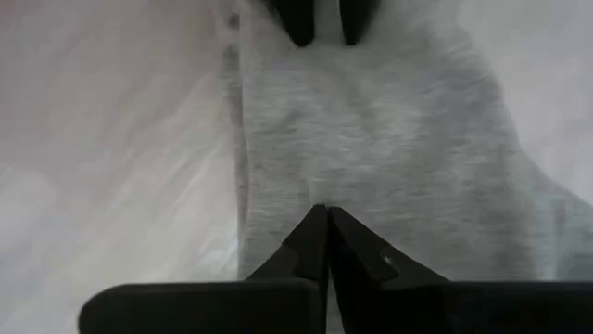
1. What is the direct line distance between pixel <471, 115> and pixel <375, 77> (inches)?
1.8
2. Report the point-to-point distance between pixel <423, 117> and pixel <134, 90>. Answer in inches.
5.4
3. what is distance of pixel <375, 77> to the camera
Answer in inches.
5.6
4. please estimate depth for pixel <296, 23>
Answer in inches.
5.6
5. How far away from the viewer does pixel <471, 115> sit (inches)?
5.3
